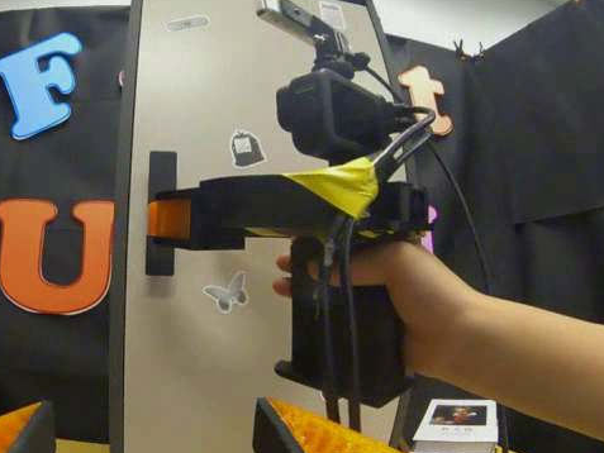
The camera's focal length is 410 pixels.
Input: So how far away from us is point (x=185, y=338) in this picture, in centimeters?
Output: 40.6 centimeters.
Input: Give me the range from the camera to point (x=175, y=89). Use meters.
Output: 0.441 meters.
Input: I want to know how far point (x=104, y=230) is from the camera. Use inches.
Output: 31.5 inches.
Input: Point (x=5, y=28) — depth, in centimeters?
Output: 80.7 centimeters.
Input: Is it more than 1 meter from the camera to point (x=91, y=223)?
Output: No.
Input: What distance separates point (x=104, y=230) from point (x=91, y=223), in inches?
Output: 1.4 inches.
